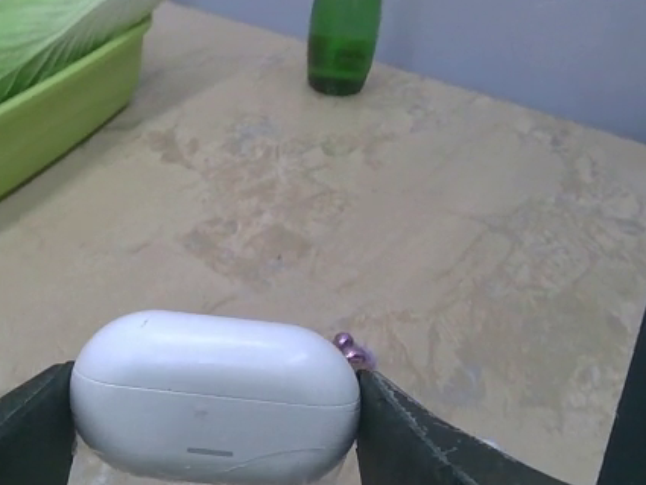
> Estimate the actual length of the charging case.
Around 6.3 cm
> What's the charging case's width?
Around 3.6 cm
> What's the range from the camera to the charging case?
Around 12.5 cm
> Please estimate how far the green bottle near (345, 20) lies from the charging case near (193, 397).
Around 51.7 cm
